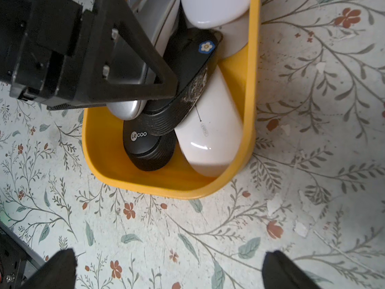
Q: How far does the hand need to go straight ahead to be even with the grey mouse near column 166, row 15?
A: about 140 mm
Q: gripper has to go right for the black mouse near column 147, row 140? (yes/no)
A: no
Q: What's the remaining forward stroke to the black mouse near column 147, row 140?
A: about 134 mm
